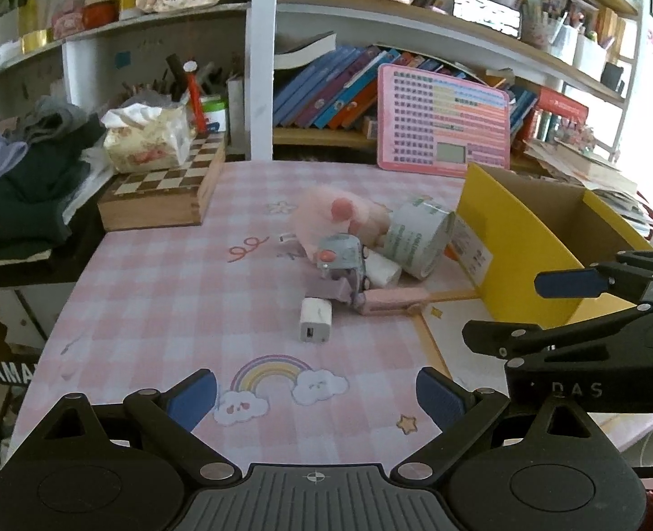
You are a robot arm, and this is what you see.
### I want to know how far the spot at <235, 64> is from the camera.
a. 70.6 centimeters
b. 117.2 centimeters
a

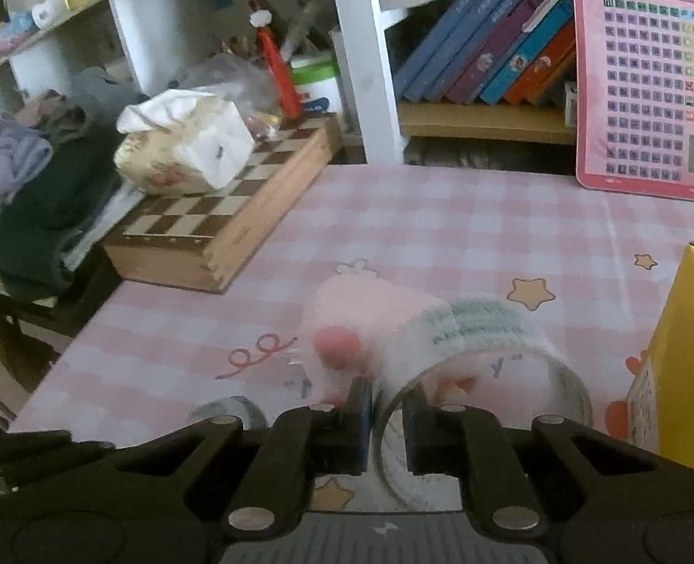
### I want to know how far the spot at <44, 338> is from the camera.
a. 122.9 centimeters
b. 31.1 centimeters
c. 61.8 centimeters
c

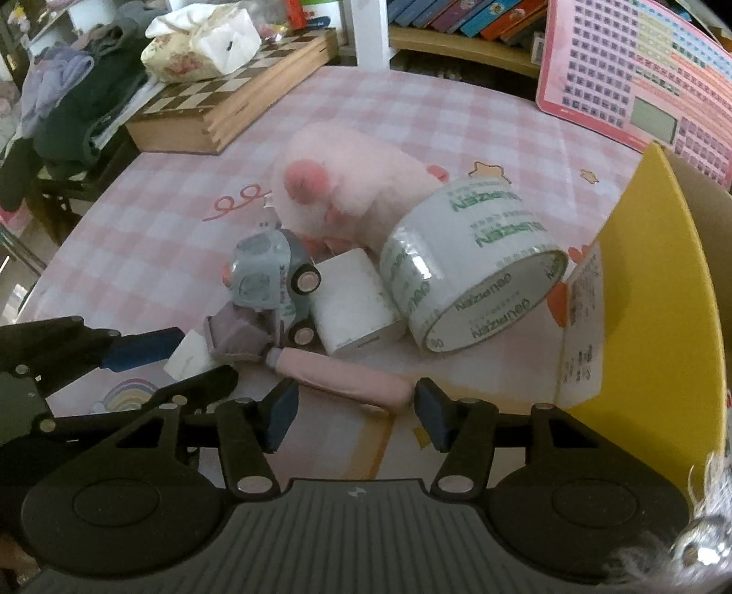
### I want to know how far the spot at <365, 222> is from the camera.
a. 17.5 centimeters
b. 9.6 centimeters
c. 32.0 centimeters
a

